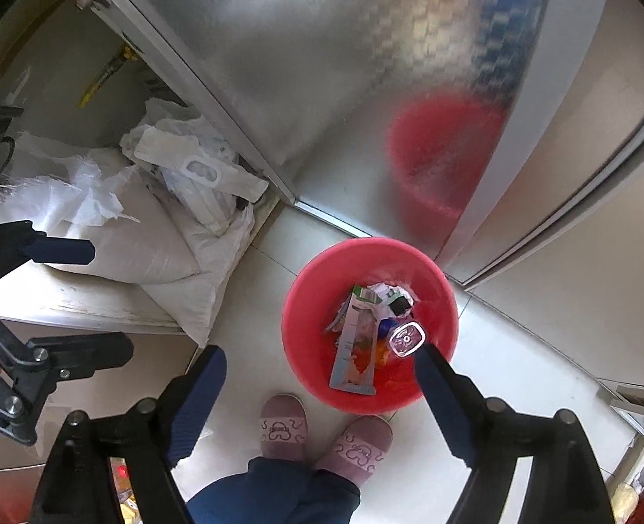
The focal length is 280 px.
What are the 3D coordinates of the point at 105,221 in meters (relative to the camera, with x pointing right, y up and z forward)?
(-0.295, 0.058, 0.293)

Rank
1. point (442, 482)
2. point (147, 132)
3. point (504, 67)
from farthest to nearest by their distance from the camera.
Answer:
point (442, 482), point (147, 132), point (504, 67)

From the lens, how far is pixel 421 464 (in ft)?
1.601

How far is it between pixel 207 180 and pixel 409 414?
2.020 feet

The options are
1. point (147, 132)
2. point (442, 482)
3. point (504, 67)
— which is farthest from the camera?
point (442, 482)

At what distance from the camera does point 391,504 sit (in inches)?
18.71

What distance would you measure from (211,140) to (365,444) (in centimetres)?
64.1

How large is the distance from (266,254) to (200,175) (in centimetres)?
27.4

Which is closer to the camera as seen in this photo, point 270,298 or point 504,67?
point 504,67

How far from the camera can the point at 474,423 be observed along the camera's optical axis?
0.057 meters

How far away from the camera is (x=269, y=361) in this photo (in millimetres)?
630

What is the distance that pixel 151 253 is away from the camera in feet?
1.309

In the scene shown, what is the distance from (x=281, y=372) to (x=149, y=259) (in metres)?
0.395

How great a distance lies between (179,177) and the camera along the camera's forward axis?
39.8 cm

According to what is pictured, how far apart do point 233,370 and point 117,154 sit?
0.562m

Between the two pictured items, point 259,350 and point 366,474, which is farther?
point 259,350

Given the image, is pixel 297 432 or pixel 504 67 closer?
pixel 504 67

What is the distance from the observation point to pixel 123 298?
1.310ft

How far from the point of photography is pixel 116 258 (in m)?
0.328

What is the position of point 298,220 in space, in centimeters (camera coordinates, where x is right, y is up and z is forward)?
(-5.4, 9.6, 62.7)

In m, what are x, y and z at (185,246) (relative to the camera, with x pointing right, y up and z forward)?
(-0.263, 0.031, 0.489)

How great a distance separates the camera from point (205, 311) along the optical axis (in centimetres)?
50.9

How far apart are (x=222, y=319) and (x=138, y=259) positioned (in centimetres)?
34.7
